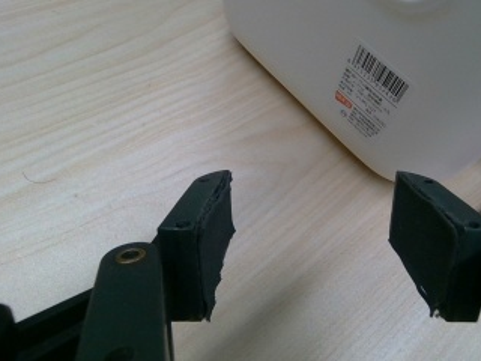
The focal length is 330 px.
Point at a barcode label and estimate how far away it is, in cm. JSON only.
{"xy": [394, 86], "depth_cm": 11.9}
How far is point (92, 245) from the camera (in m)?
0.134
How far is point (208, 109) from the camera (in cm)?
17.7
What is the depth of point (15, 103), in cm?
16.1
